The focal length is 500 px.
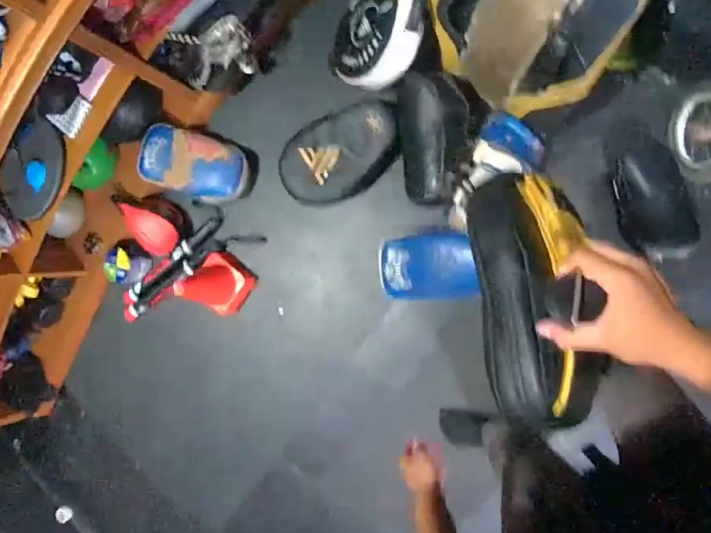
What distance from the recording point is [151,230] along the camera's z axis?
1.48 meters

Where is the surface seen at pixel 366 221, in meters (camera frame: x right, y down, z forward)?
(0.029, -0.124, 1.347)

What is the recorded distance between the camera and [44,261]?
145.3 cm

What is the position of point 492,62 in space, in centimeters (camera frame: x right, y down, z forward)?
(34.1, -51.3, 113.4)

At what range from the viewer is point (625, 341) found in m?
0.40

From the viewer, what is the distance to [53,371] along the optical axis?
1.63 meters

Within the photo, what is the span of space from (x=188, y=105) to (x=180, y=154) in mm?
147

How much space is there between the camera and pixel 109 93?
1167 mm

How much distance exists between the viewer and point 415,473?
76.4cm

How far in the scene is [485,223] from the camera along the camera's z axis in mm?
580

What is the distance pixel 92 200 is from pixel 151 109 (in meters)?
0.39

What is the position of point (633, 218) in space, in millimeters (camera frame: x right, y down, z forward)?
(747, -116, 1180)

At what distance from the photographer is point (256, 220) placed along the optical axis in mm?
1468

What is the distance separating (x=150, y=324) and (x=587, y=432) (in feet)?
4.44

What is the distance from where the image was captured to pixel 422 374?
138.9 cm
